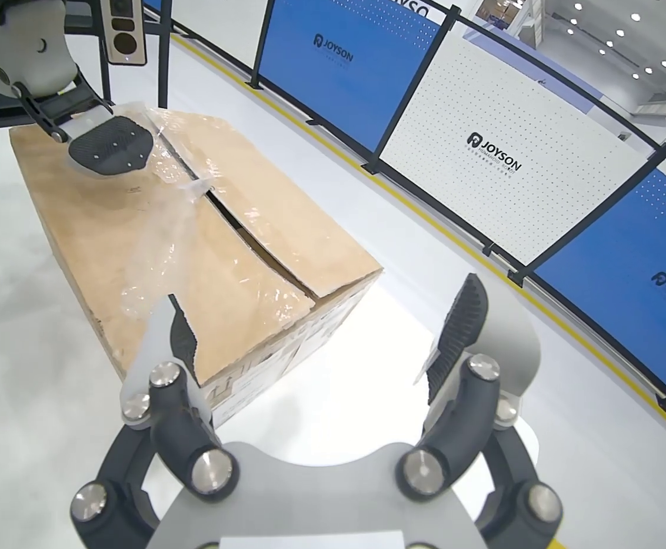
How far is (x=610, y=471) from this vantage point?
1.310m

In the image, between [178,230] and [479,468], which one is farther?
[479,468]

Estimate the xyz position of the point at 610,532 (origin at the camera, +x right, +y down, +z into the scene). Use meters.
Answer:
(1.183, 1.102, 1.089)

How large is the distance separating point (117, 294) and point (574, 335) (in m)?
2.639

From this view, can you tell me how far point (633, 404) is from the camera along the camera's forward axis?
5.789 ft

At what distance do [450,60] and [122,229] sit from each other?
2.342 meters

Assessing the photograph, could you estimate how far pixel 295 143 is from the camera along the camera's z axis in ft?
7.121

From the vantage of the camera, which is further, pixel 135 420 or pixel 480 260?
pixel 480 260

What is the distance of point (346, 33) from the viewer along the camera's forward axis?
2038 mm

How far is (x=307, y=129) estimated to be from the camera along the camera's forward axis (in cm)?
241.9

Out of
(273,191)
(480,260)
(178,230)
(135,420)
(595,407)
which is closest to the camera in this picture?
(135,420)

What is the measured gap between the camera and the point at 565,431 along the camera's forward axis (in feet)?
4.465

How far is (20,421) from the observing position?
0.235 m

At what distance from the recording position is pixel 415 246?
1.895 metres

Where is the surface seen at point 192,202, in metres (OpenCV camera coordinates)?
(-0.129, -0.063, 0.252)

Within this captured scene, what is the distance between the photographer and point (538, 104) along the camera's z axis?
167.9cm

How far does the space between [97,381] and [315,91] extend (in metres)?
2.718

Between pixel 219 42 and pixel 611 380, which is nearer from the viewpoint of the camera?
pixel 611 380

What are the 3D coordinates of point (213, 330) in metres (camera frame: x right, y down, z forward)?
(-0.081, 0.039, 0.191)

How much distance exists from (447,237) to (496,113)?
908 millimetres

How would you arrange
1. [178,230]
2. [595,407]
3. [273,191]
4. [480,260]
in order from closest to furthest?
[178,230]
[273,191]
[595,407]
[480,260]

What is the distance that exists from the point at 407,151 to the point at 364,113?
0.486m

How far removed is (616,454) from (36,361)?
2293mm
